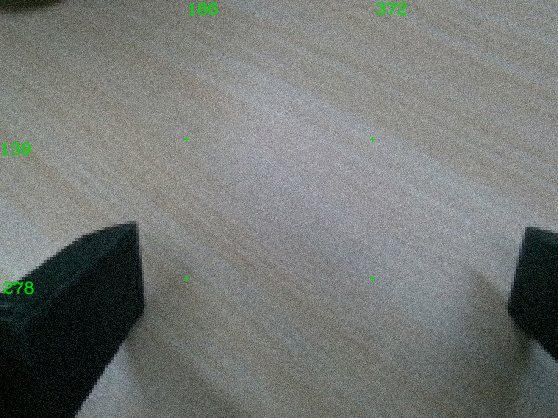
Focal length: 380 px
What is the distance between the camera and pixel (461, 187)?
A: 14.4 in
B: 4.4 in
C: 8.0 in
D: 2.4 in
B: 4.4 in
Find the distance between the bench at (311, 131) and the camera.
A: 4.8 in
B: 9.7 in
A: 4.8 in
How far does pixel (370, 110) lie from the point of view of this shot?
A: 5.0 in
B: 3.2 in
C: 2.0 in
A: 5.0 in
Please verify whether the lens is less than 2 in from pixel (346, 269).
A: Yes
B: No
B: No
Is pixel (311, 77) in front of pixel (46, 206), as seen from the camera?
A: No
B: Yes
A: No
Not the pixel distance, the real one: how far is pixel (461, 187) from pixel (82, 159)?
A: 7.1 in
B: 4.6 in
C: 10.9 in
B: 4.6 in
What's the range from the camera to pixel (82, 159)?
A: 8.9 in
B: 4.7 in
B: 4.7 in
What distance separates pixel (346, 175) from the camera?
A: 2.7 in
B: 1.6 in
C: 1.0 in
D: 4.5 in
D: 4.5 in
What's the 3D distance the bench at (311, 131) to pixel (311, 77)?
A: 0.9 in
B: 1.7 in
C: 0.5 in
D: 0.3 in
A: 0.9 in
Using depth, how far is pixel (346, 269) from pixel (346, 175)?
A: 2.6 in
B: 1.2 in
B: 1.2 in
